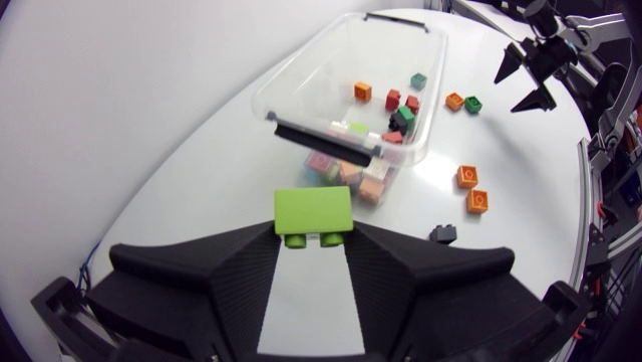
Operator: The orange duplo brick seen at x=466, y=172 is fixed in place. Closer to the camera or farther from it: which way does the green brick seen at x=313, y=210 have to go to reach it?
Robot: Farther
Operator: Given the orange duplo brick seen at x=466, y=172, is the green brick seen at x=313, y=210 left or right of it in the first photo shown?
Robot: Left
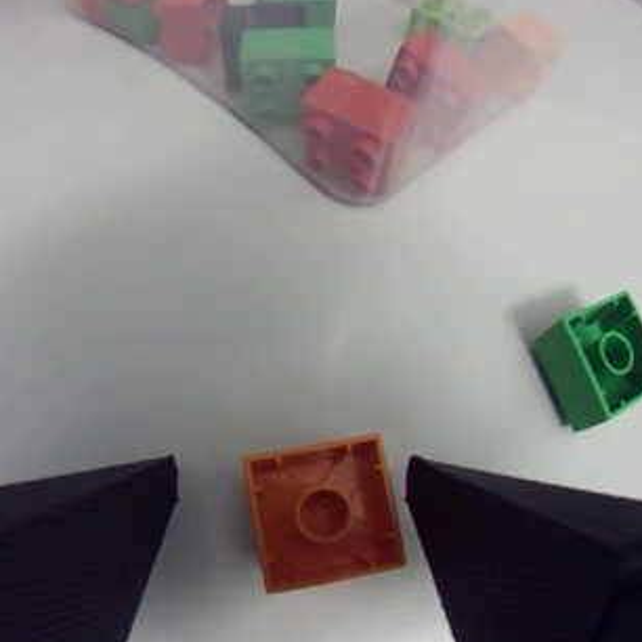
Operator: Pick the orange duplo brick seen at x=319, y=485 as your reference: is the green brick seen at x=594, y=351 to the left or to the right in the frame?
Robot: Right
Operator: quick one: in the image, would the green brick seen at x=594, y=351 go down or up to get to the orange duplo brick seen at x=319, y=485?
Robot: Down
